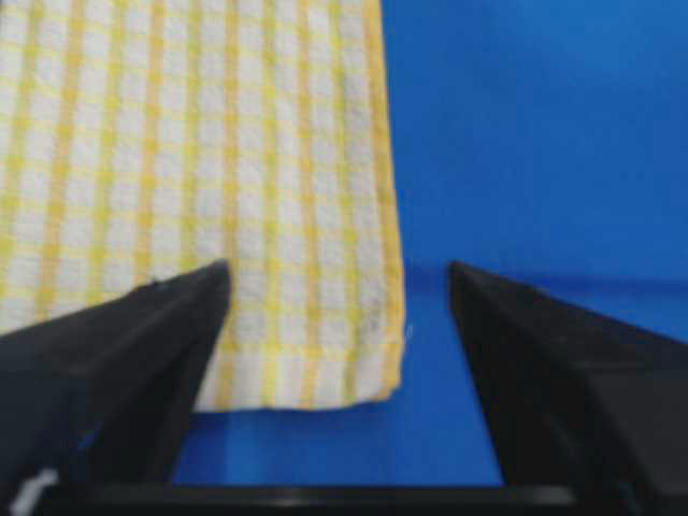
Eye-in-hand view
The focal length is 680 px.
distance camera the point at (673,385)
91 mm
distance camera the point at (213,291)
149 mm
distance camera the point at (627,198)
266 mm
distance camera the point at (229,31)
240 mm
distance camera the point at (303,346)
210 mm
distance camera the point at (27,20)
221 mm
